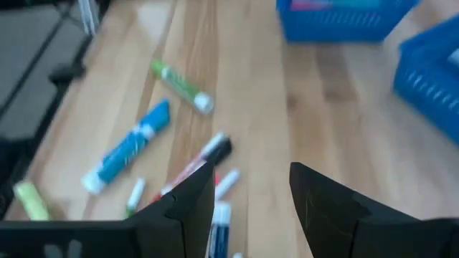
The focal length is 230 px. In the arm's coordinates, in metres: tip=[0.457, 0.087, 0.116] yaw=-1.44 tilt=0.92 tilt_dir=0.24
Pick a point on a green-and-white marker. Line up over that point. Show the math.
Green-and-white marker: at (198, 97)
Going straight down, the gripper lands at: (260, 220)
Gap right in the image ≈ -0.064 m
Gap up in the image ≈ 0.137 m
Image right, in the arm's axes = (cos(yaw), sin(yaw)) = (cos(-1.44), sin(-1.44)) = (0.130, -0.991)
Image up, in the arm's axes = (-sin(yaw), cos(yaw)) = (0.991, 0.130)
Move = gap right × image right + gap up × image up = -0.064 × (0.130, -0.991) + 0.137 × (0.991, 0.130) = (0.127, 0.081) m
New position = tip + move = (0.457, 0.087) + (0.127, 0.081) = (0.584, 0.168) m
Length of the move = √(0.127² + 0.081²) = 0.151 m
Already lined up (within 0.02 m)? 0.151 ≥ 0.02, so no
